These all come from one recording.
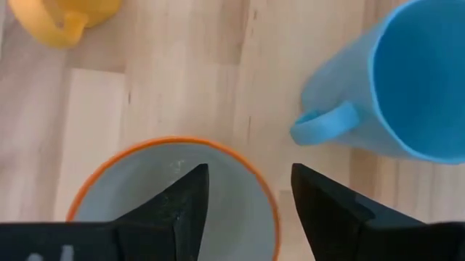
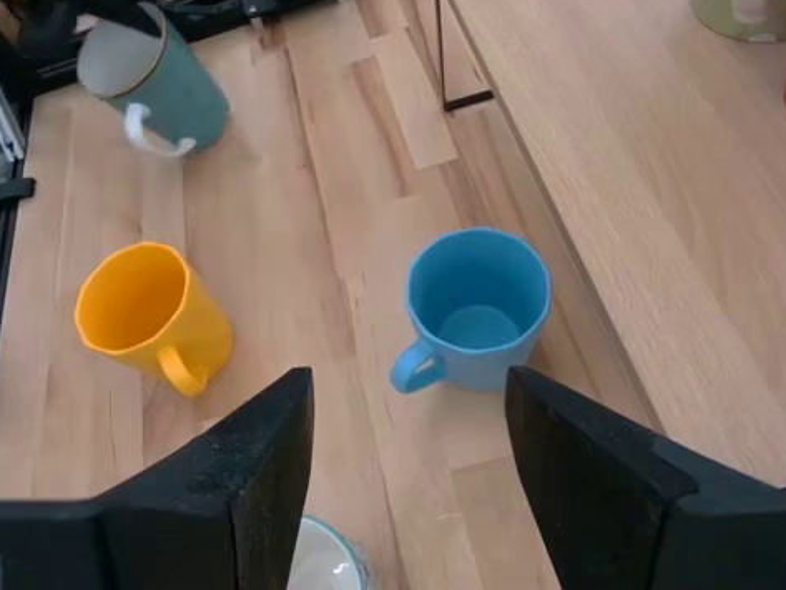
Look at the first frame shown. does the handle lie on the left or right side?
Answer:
right
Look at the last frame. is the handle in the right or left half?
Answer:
left
